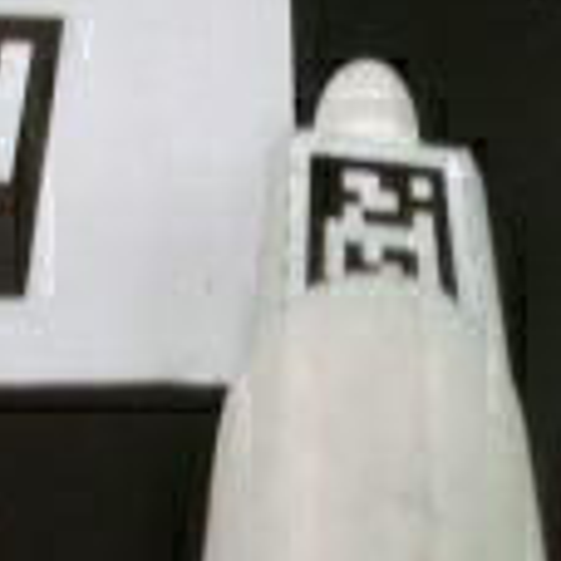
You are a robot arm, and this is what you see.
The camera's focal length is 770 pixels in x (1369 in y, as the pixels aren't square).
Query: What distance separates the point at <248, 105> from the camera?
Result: approximately 16.6 centimetres
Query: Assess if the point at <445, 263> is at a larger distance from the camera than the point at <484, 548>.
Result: yes
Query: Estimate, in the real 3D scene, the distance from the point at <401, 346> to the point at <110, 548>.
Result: approximately 5.6 centimetres
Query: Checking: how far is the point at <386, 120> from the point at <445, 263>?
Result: approximately 3.3 centimetres
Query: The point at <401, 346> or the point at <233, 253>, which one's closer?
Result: the point at <401, 346>
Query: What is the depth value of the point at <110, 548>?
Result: approximately 12.2 centimetres
